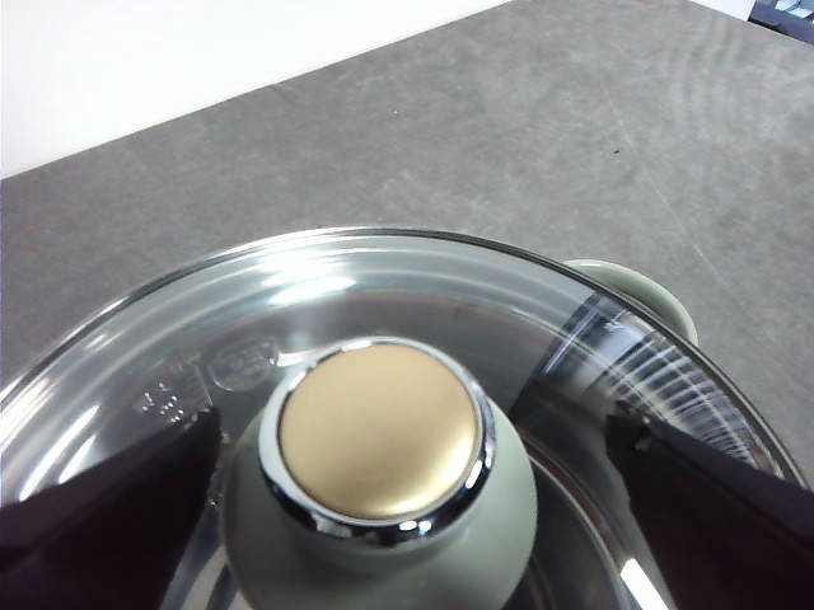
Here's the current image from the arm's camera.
fingertips to the knob at (383, 439):
0.024 m
